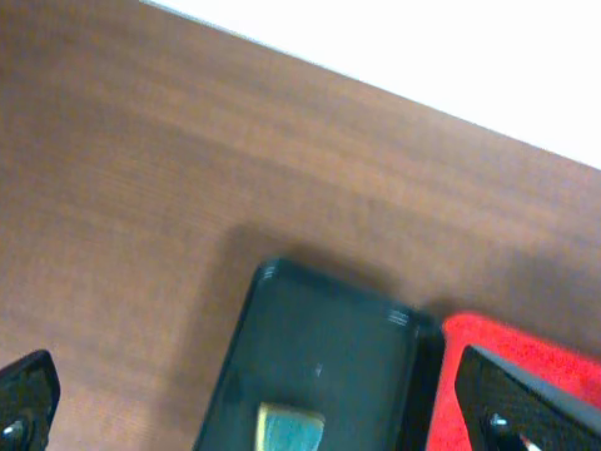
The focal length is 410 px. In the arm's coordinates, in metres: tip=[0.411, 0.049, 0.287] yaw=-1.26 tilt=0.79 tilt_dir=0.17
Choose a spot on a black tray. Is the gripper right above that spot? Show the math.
Black tray: at (322, 351)
Spot straight below the gripper: (213, 365)
Offset right in the picture ≈ 0.103 m
Offset up in the picture ≈ 0.013 m
Picture right, in the arm's axes = (cos(yaw), sin(yaw)) = (cos(-1.26), sin(-1.26)) = (0.306, -0.952)
Picture up, in the arm's axes = (-sin(yaw), cos(yaw)) = (0.952, 0.306)
Move = offset right · picture right + offset up · picture up = 0.103 · (0.306, -0.952) + 0.013 · (0.952, 0.306) = (0.044, -0.094) m
New position = tip + move = (0.411, 0.049) + (0.044, -0.094) = (0.455, -0.045) m
Length of the move = √(0.044² + (-0.094)²) = 0.104 m
Lined up (within 0.02 m)? 0.104 ≥ 0.02, so no
